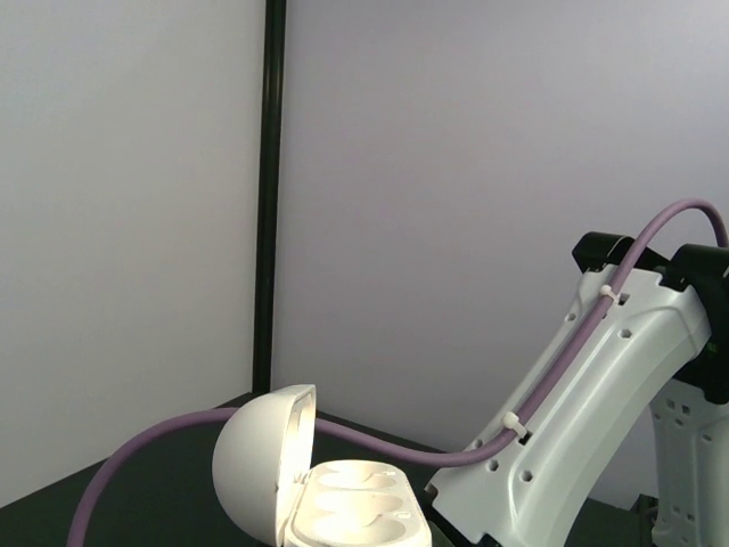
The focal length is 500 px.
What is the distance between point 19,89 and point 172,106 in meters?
0.228

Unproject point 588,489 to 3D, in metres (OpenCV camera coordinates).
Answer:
(0.117, 0.113, 0.259)

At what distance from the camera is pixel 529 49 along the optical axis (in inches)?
29.77

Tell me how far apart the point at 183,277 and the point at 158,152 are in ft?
0.705

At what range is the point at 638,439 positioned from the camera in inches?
29.51

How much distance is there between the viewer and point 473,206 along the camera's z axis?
825mm

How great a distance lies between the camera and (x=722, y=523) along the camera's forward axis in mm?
362

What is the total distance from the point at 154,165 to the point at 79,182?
0.127 m

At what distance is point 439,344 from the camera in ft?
2.890

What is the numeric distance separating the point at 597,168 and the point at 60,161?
748 mm

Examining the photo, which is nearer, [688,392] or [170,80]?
[688,392]

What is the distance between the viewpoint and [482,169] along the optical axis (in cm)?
81.1

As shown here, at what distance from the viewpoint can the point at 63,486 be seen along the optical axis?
2.202ft

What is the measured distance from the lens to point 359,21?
2.885ft

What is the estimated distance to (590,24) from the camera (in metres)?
0.713

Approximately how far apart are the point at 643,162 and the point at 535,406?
0.581 metres

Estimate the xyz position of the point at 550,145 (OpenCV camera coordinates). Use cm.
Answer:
(28.3, -19.5, 76.0)

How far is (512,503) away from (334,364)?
2.507 ft

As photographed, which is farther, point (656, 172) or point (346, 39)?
point (346, 39)

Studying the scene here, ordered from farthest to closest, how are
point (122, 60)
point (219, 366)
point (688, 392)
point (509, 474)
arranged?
1. point (219, 366)
2. point (122, 60)
3. point (688, 392)
4. point (509, 474)

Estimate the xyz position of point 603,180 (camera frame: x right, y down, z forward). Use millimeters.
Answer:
(350, -136, 731)

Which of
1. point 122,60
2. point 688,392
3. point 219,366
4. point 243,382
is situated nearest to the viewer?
point 688,392

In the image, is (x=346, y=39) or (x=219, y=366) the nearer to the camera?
(x=346, y=39)
